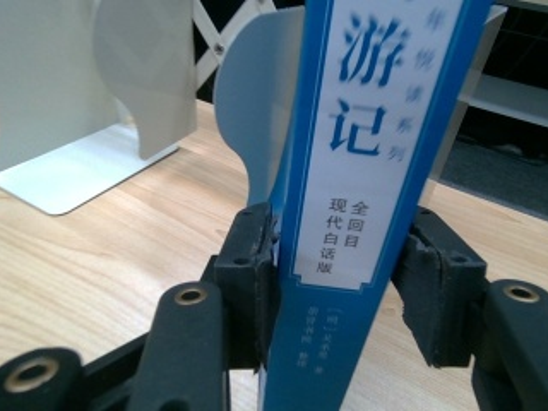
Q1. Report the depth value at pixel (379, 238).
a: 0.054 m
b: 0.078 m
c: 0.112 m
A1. b

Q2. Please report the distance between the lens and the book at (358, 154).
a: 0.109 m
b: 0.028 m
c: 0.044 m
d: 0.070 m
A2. d

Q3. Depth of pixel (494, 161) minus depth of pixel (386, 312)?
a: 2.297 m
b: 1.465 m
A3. b

